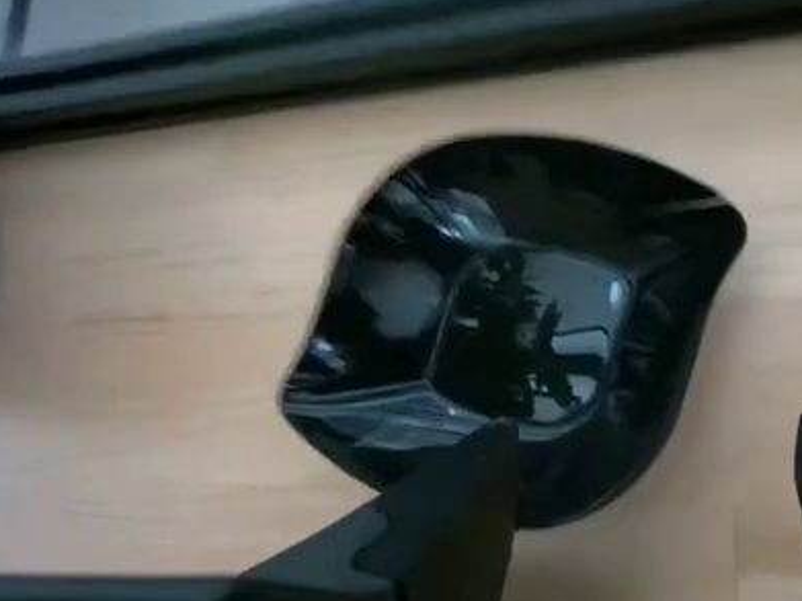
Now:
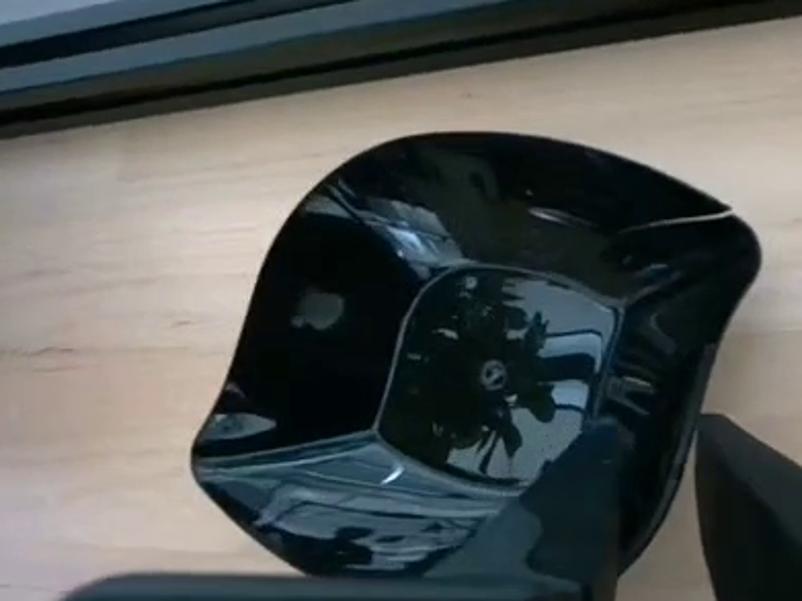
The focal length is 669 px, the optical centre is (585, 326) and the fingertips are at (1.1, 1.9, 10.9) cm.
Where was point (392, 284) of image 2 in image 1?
[446, 259]
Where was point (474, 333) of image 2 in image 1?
[512, 300]
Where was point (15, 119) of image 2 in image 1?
[119, 120]
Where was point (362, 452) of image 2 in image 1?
[416, 397]
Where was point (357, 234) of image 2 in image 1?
[424, 218]
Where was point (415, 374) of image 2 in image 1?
[460, 334]
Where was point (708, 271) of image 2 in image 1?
[704, 248]
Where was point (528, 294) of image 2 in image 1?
[557, 267]
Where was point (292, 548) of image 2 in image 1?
[371, 469]
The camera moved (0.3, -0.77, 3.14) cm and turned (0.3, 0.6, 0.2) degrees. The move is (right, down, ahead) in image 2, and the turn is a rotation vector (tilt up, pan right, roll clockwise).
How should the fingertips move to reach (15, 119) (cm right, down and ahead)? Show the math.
In image 1: (119, 120)
Lens distortion: small
With the camera's turn undone = (119, 120) rotated by (-0.3, -0.6, -0.2) degrees = (109, 124)
Parallax in x = 109 - 15 = 94 px
Pixels from centre = 109 - 585 = -476 px
Depth = (focal length * move right - pixels from centre * move ahead) / parallax = (669 * 0.3 - (-476) * 3.14) / 94 = (200.7 - (-1494.64)) / 94 = 1695.34 / 94 = 18.0 cm
Right of the camera ~ -15.6 cm
Down from the camera ~ -5.6 cm
Offset = (right, down, depth) - fingertips = (-15.6, -5.6, 18.0) - (1.1, 1.9, 10.9) = (-16.7, -7.5, 7.1) cm
If I closed now, would that point be between the fingertips? no
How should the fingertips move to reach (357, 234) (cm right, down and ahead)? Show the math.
In image 1: (424, 218)
Lens distortion: small
With the camera's turn undone = (424, 218) rotated by (-0.3, -0.6, -0.2) degrees = (416, 222)
Parallax in x = 416 - 357 = 59 px
Pixels from centre = 416 - 585 = -169 px
Depth = (focal length * move right - pixels from centre * move ahead) / parallax = (669 * 0.3 - (-169) * 3.14) / 59 = (200.7 - (-530.66)) / 59 = 731.36 / 59 = 12.4 cm
Right of the camera = (x - centre x) * depth / focal length = (357 - 585) * 12.4 / 669 = -4.2 cm
Down from the camera = (y - centre y) * depth / focal length = (234 - 326) * 12.4 / 669 = -1.7 cm
Offset = (right, down, depth) - fingertips = (-4.2, -1.7, 12.4) - (1.1, 1.9, 10.9) = (-5.3, -3.6, 1.5) cm
If I closed now, would that point be between the fingertips? no
